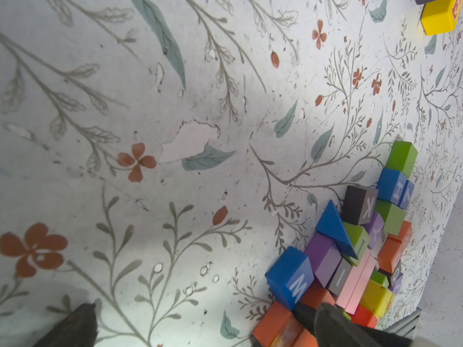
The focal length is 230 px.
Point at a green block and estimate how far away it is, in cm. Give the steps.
Position in the image: (404, 153)
Opposite edges: (390, 153), (415, 162)
Span in pixels = sqrt((415 - 390)**2 + (162 - 153)**2) = 27 px
Actual span ~ 2.9 cm
Distance = focal length * actual span / span in pixels = 230 * 2.9 / 27 = 24.7 cm
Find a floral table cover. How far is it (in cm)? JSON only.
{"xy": [136, 133], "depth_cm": 9.7}
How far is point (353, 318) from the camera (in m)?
0.25
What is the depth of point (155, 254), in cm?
11.3
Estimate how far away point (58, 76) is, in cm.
7.9
